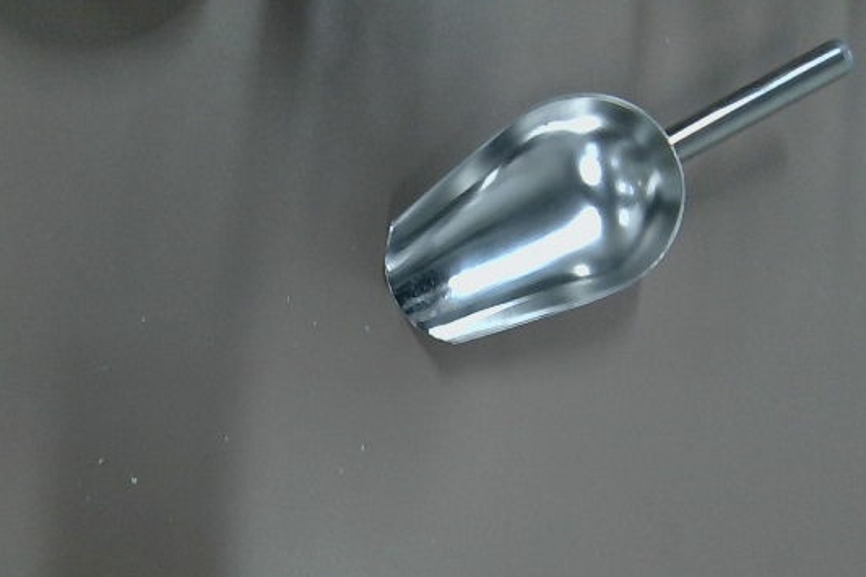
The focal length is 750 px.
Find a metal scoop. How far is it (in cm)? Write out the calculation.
Pixel: (558, 215)
Edge pixels: (564, 98), (672, 241)
Size in pixels = sqrt((672 - 564)**2 + (241 - 98)**2) = 179 px
Physical size ~ 8.7 cm
Distance from the camera = focal length * physical size / size in pixels = 750 * 8.7 / 179 = 36.5 cm
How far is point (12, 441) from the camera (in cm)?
37.9
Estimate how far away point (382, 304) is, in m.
0.391
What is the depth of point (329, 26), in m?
0.392
